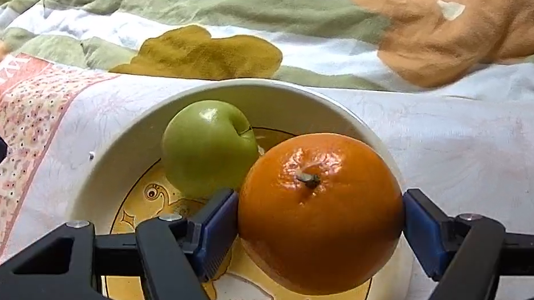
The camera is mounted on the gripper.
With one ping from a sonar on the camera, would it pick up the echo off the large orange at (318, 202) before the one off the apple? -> Yes
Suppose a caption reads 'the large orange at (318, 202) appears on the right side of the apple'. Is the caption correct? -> Yes
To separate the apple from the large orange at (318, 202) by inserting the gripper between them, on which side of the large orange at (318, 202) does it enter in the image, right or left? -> Left
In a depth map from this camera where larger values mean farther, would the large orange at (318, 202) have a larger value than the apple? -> No
